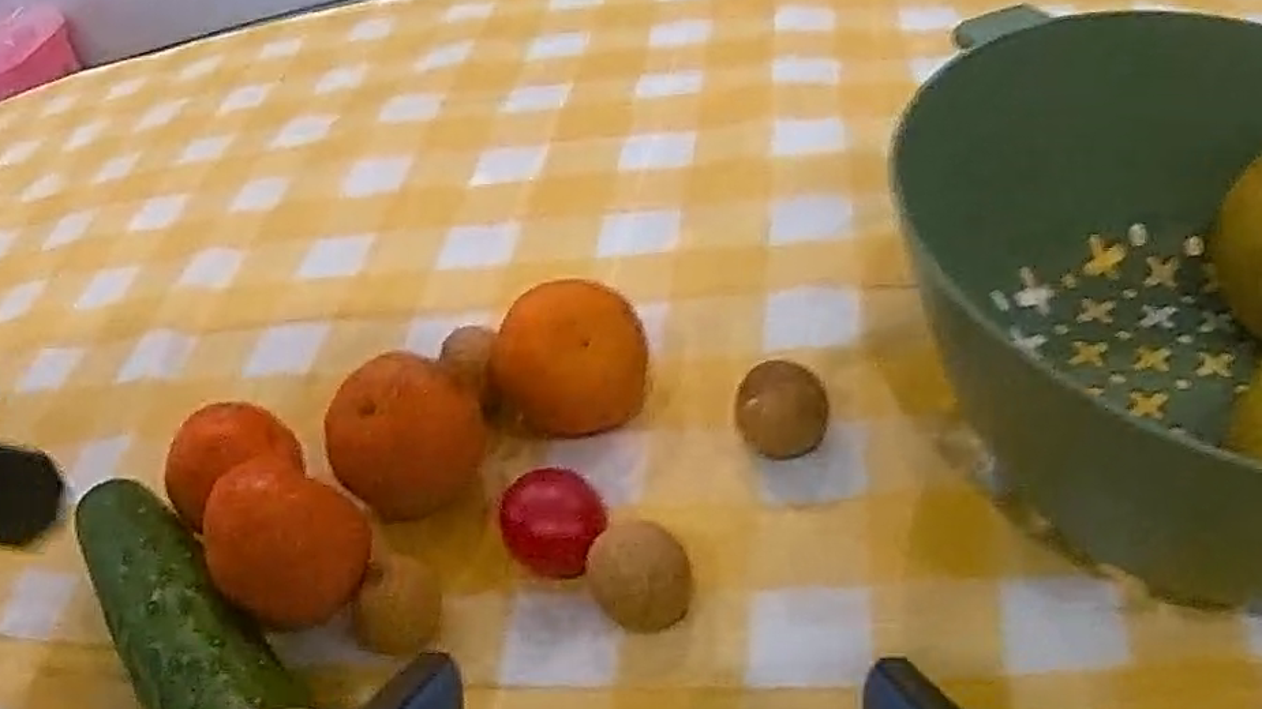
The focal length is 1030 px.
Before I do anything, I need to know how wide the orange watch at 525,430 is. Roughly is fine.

The camera can't see the orange watch from here.

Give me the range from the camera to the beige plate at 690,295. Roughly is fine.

I don't see the beige plate anywhere in the frame.

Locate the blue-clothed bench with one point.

I can't tell, because I don't see any blue-clothed bench.

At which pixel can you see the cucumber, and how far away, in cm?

172,622, 23 centimeters

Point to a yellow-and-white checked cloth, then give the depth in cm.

540,117, 44 centimeters

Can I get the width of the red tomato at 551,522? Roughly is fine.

About 3 centimeters

